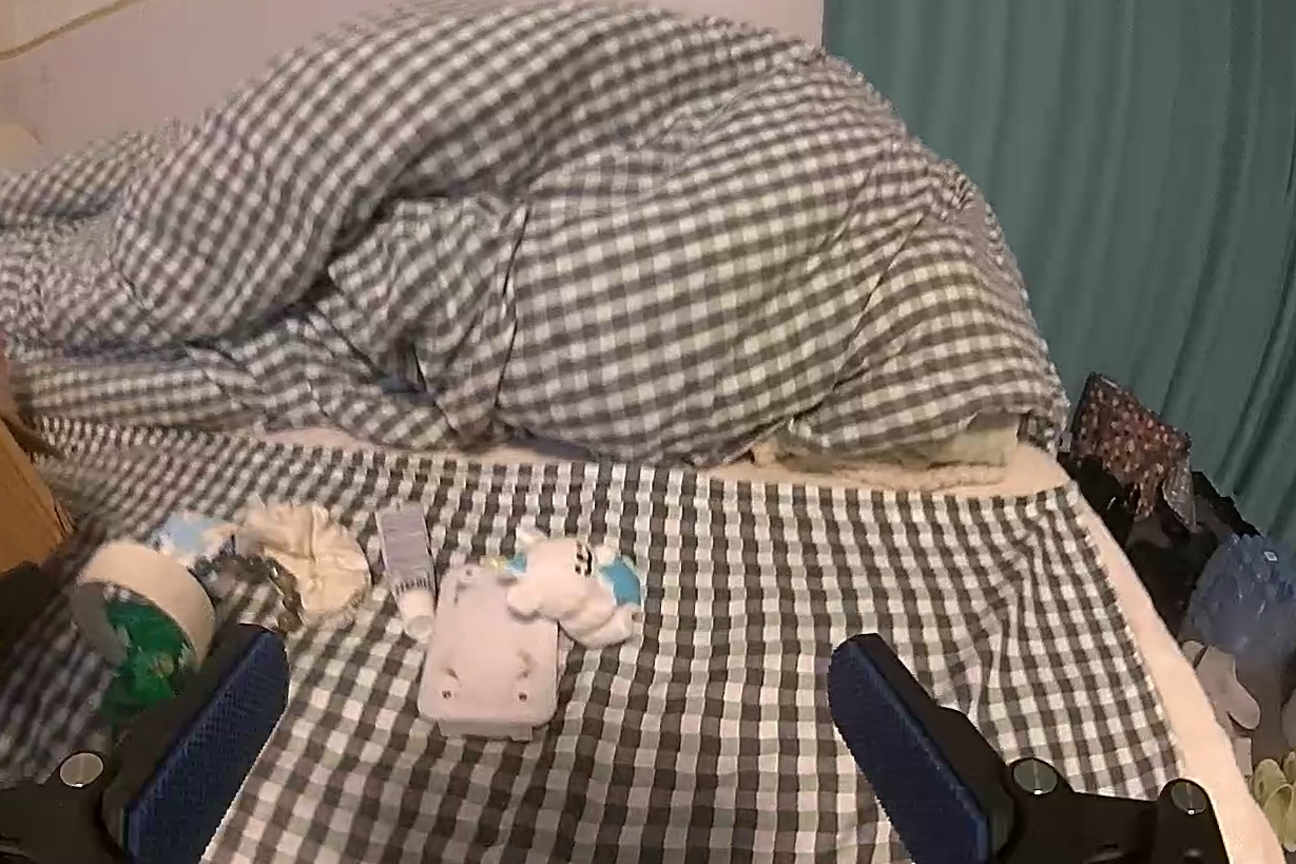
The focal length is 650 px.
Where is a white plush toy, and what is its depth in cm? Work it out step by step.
Position in the image: (593, 591)
Edge pixels: (564, 631), (581, 541)
Apparent span = sqrt((581 - 564)**2 + (631 - 541)**2) = 92 px
Actual span ~ 4.5 cm
Distance from the camera = focal length * actual span / apparent span = 650 * 4.5 / 92 = 31.8 cm
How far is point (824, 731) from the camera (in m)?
0.273
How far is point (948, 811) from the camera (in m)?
0.063
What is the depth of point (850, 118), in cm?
41.9
